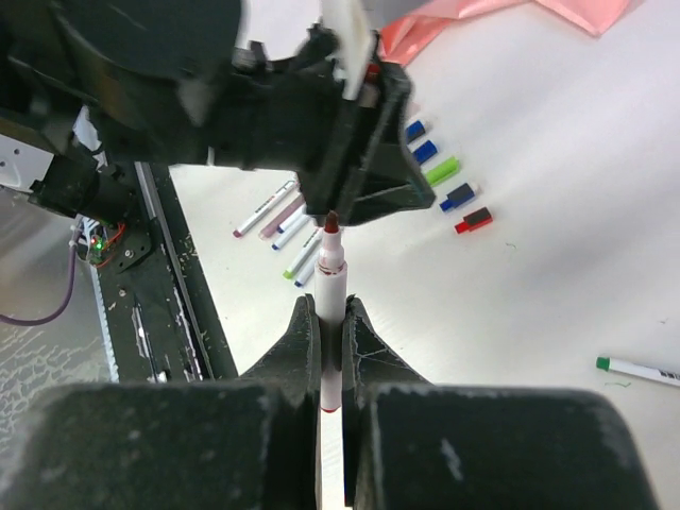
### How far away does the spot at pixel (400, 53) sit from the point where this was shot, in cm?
47.9cm, roughly.

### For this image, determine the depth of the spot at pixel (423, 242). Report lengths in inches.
The camera is 16.0in from the spot at pixel (423, 242).

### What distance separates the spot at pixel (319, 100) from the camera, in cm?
It's 21.2cm away.

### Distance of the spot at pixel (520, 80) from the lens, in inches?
16.3in, roughly.

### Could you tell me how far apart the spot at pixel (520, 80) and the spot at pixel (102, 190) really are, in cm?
Approximately 51.4cm.

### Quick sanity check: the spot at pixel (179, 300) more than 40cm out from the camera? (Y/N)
Y

